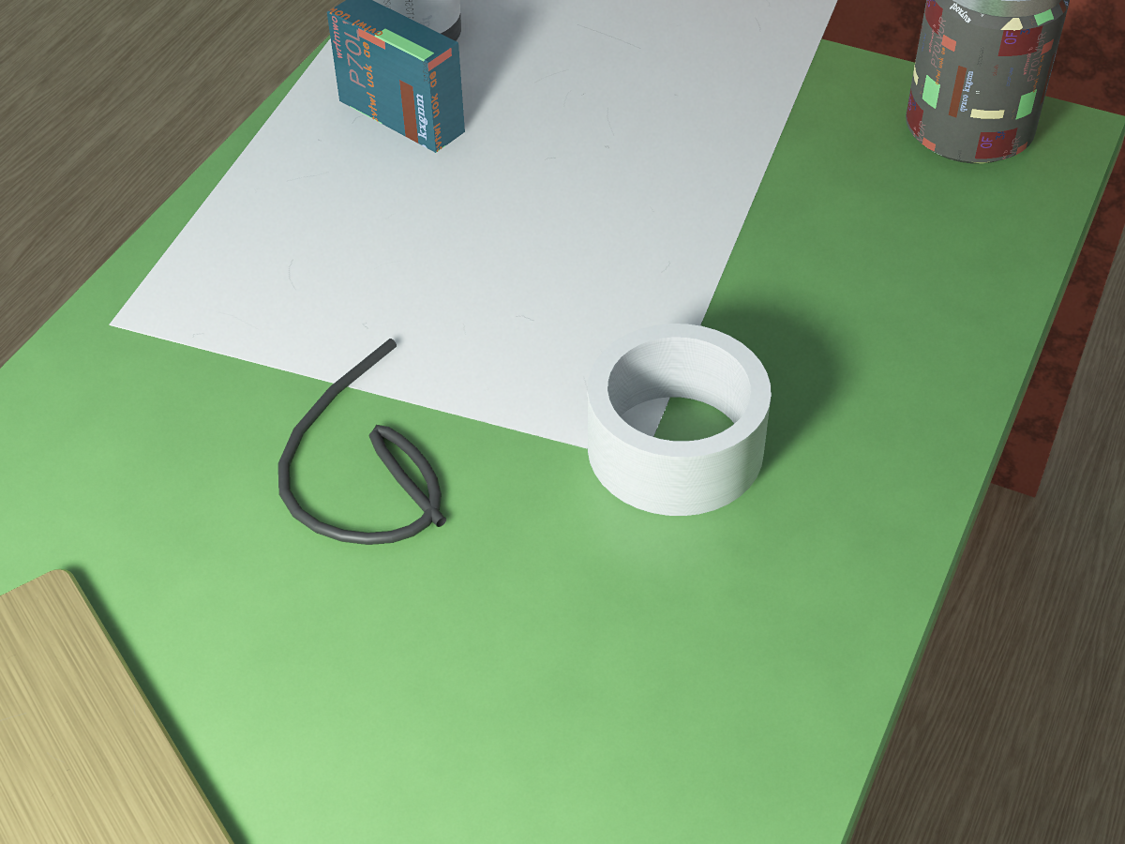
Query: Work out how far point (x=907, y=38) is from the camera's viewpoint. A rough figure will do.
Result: 1507 mm
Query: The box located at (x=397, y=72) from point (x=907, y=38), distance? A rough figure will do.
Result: 658 mm
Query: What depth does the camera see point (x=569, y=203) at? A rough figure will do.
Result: 1021 mm
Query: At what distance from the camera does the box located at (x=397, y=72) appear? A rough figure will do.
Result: 1030 mm
